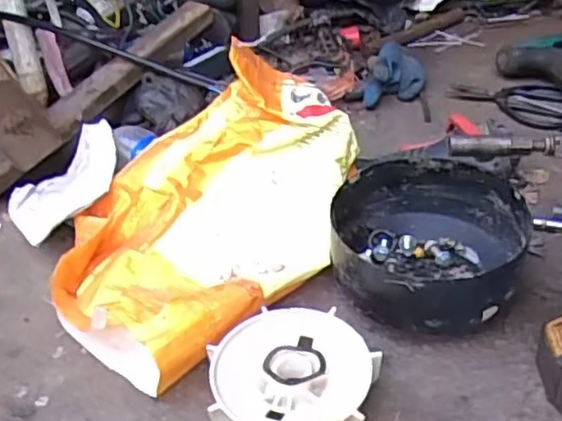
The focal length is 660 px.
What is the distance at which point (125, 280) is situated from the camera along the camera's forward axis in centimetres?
63.1

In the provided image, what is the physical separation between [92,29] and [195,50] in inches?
6.03

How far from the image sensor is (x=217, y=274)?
639 mm

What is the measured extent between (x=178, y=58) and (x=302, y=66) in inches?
7.47

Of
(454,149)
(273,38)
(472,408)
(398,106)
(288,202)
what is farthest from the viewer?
(273,38)

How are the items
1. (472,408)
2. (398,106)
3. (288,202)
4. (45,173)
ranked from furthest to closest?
(398,106) > (45,173) > (288,202) > (472,408)

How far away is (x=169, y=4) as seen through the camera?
3.429ft

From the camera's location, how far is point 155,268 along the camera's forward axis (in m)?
0.64

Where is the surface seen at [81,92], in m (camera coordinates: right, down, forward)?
(-0.261, -0.154, 0.867)

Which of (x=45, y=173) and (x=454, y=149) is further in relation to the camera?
(x=45, y=173)

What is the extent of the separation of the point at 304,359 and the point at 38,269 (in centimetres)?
32.3

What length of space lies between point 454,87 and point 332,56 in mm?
199

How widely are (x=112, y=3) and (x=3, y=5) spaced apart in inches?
8.11

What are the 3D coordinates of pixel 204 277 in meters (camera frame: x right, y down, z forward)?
(-0.074, 0.065, 0.638)

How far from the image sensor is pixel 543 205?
0.72 metres

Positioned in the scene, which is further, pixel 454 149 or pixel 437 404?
pixel 437 404

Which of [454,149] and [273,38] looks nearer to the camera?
[454,149]

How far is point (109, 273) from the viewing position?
63.6 cm

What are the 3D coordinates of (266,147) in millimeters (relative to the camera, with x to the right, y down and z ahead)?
(-16, -67, 699)

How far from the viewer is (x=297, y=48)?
3.502 feet

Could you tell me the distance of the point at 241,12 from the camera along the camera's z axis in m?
1.07

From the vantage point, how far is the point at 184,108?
34.65 inches

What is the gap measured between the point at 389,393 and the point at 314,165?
0.25 m
